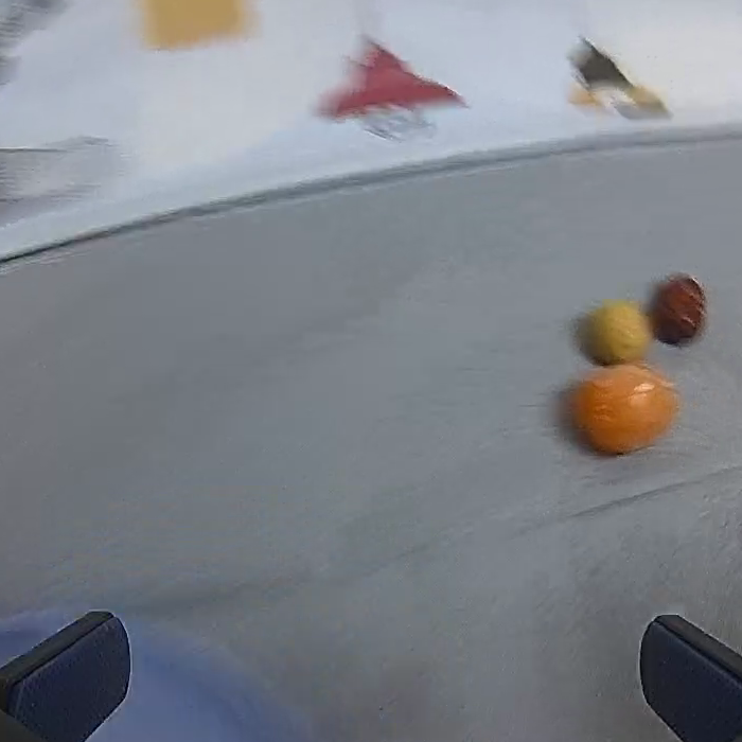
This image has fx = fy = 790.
(1) Quick check: width of the small orange located at column 622, row 408? A rough figure will do.
Solution: Roughly 4 cm.
(2) Estimate depth: the yellowish fruit located at column 616, row 332. A rough figure will do.
Solution: Roughly 32 cm.
(3) Tell me the distance between the camera and the small orange located at column 622, row 408. A rough figure will do.
Solution: Roughly 29 cm.
